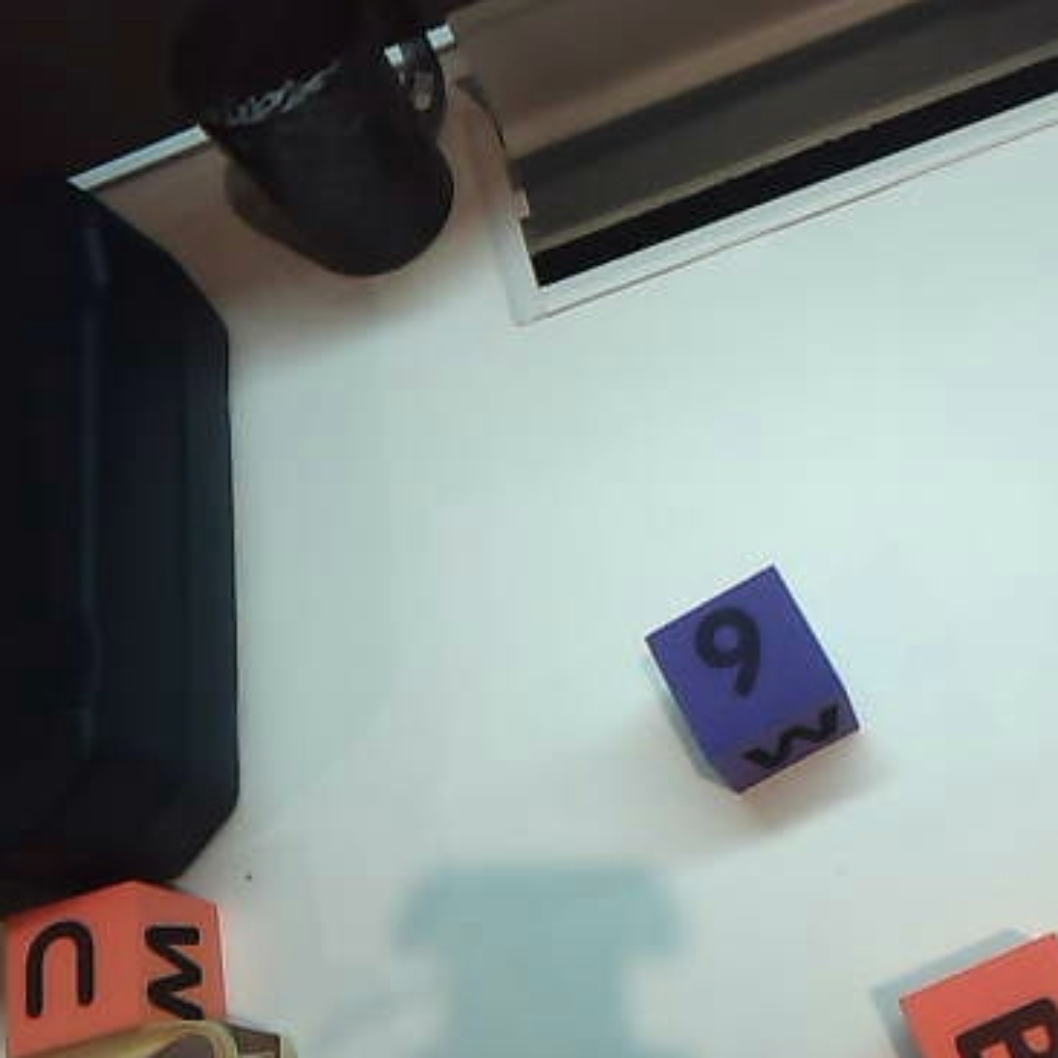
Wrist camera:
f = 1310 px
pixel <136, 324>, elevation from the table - 7 centimetres
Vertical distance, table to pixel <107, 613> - 8 centimetres
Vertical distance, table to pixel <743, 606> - 5 centimetres
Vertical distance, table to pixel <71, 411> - 9 centimetres
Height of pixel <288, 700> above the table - 0 centimetres
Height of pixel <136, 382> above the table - 7 centimetres
